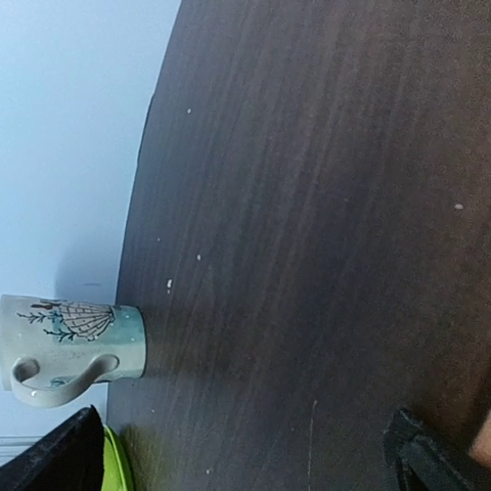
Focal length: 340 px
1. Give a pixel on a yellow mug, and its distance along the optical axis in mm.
I can't tell, because I don't see any yellow mug.
